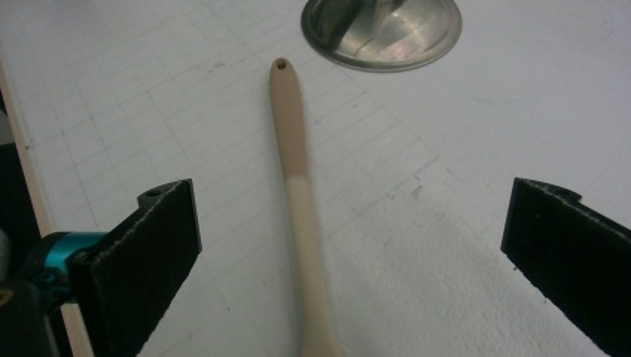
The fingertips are 9 centimeters off the table.
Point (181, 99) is 0 centimeters above the table.
